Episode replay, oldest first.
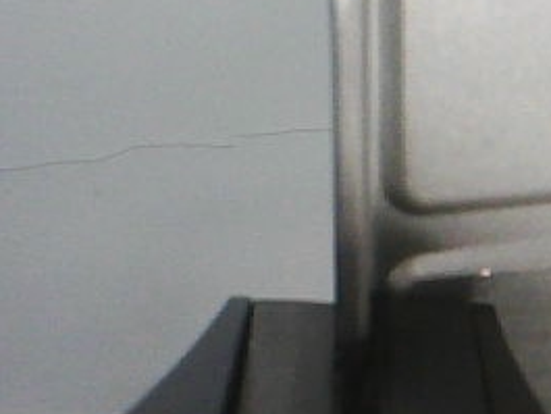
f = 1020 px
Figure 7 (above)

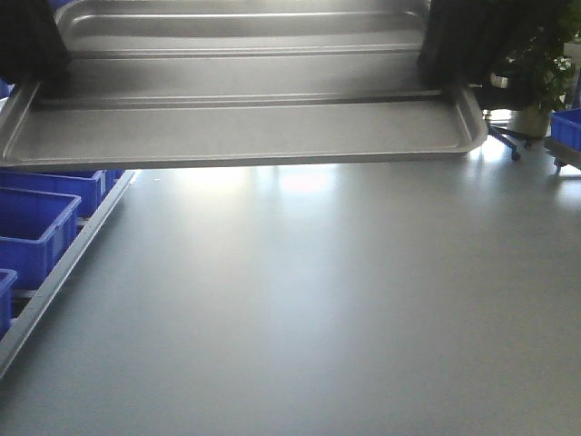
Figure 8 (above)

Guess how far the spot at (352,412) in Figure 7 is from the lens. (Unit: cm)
10.3 cm
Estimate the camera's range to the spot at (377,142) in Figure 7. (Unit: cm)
11.4 cm
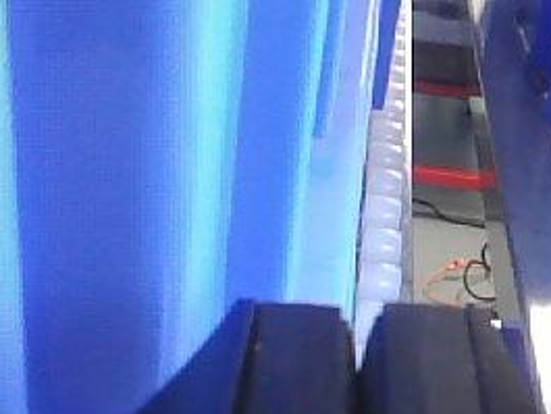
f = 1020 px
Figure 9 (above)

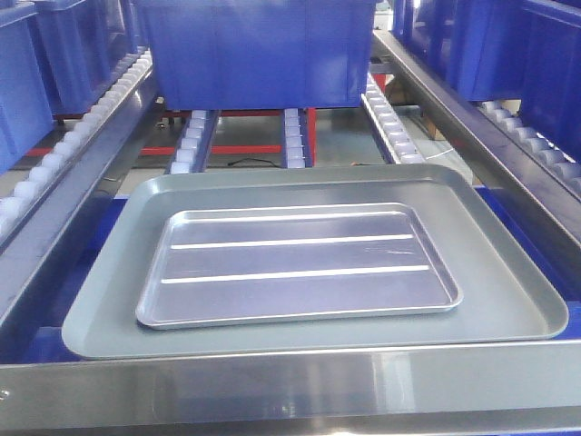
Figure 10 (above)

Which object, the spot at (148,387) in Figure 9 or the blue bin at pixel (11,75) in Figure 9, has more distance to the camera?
The spot at (148,387) in Figure 9
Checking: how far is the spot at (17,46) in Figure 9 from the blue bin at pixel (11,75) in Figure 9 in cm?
0.5 cm
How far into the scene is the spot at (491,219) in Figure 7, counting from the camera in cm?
12.1 cm
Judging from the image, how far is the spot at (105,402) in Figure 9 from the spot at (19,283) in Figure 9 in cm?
2.6 cm
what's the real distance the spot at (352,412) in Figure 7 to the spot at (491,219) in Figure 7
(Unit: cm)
3.2 cm
